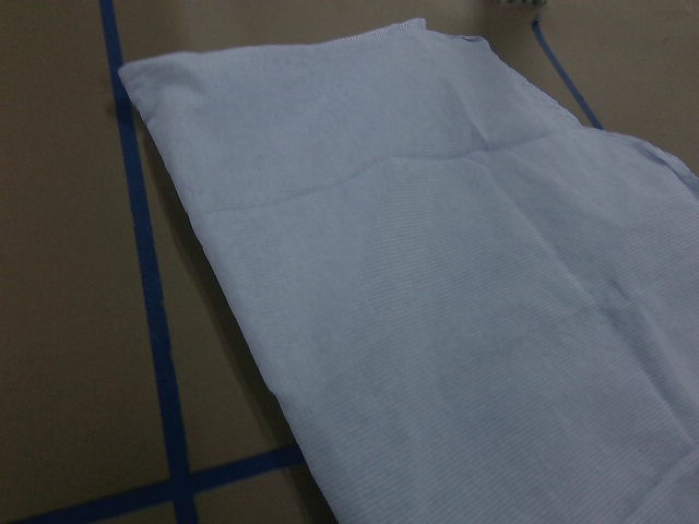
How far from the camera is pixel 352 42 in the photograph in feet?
1.403

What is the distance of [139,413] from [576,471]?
0.242 m

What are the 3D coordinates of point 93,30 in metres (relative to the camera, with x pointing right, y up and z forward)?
(-0.190, 0.174, 0.374)

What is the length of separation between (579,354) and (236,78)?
29.9cm

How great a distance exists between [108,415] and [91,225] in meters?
0.113

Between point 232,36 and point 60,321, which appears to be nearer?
point 60,321

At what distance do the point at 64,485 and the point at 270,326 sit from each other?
0.402ft

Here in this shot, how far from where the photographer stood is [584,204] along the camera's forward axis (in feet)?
1.334

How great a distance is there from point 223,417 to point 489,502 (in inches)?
5.80

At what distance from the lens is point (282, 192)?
0.340 metres

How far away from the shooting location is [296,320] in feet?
0.975

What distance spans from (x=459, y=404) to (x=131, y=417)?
177 mm

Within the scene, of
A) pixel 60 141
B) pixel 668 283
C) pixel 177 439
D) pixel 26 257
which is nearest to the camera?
pixel 177 439

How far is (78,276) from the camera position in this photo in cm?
28.1

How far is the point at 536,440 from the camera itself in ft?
0.965

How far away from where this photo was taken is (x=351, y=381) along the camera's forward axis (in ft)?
0.942

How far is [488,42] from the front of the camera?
1.593 feet

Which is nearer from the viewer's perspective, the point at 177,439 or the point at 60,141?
the point at 177,439

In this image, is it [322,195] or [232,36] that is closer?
[322,195]

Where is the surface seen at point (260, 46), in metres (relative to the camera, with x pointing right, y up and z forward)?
(-0.066, 0.160, 0.372)

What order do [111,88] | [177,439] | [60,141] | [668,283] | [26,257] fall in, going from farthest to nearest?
[668,283], [111,88], [60,141], [26,257], [177,439]

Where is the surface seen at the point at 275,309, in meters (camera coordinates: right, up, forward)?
(-0.043, -0.026, 0.296)

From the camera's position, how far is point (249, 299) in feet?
0.963
